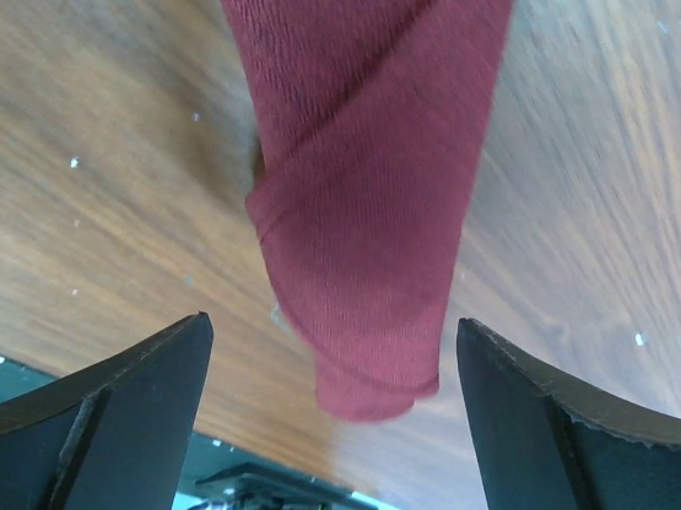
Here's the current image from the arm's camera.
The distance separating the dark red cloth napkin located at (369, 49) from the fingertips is 0.08 meters.
